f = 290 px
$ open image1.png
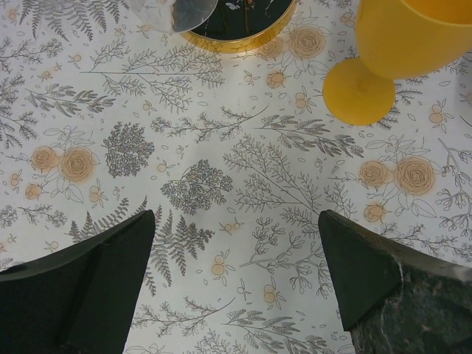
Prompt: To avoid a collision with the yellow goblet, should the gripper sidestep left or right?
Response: Left.

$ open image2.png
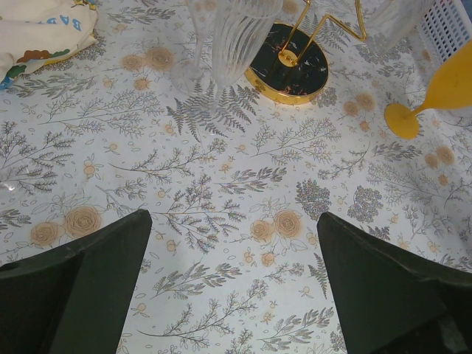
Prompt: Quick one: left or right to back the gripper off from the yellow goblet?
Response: Left.

